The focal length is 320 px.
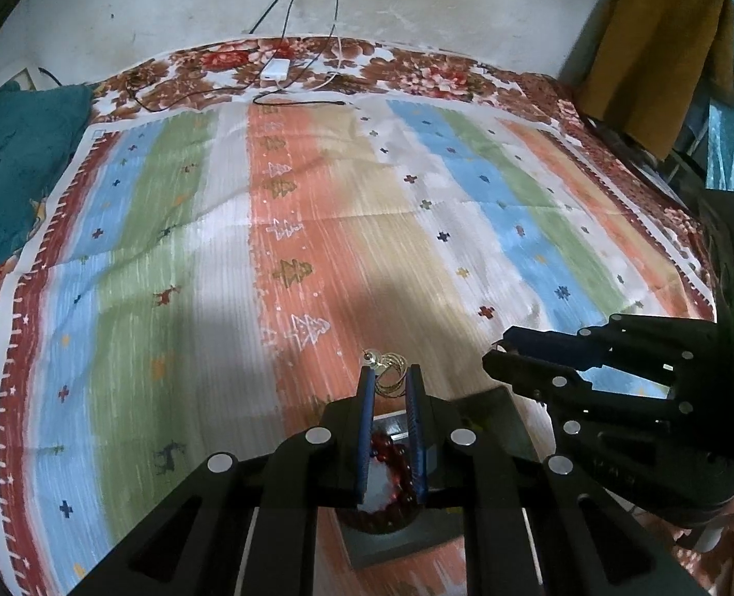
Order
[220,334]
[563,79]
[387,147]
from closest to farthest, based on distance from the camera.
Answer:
[220,334] < [387,147] < [563,79]

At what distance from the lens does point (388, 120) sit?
57.7cm

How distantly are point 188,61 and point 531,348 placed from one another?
3.375 ft

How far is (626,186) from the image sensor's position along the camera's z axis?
2.333 ft

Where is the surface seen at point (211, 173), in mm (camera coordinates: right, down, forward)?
(-228, -179, 399)

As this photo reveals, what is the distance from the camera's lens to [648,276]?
45.3cm

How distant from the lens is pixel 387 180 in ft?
1.436

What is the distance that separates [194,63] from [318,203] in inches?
28.25

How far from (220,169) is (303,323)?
286mm

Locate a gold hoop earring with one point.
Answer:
(387,375)

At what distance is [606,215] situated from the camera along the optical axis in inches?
21.86

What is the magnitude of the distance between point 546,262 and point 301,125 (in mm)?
469

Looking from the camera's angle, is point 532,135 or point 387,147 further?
point 532,135

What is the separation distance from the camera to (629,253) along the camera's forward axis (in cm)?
48.8

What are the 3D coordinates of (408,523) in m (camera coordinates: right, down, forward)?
(0.028, 0.170, 0.194)

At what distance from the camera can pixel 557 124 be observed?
0.851 meters

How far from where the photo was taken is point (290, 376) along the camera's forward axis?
257mm

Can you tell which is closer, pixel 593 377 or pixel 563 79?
pixel 593 377
